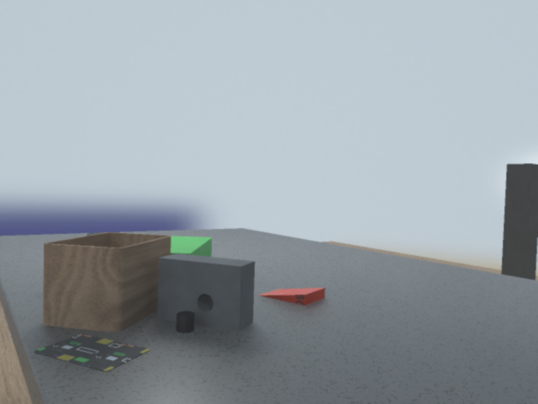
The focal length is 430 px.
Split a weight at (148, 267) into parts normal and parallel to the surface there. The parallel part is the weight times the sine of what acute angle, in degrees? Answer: 90 deg
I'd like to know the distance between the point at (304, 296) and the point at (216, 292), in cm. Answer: 15cm
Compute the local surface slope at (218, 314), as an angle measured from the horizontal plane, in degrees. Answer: 90 deg
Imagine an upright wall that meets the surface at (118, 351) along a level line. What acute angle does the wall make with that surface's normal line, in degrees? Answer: 0 deg
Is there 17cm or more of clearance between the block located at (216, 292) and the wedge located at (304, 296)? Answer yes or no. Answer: No
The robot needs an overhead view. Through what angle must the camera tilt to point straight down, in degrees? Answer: 88 deg
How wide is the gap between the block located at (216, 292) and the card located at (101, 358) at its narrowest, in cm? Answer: 8cm
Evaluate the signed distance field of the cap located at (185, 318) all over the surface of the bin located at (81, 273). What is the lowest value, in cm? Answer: 5cm
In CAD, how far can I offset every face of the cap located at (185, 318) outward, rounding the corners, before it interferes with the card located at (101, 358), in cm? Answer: 5cm
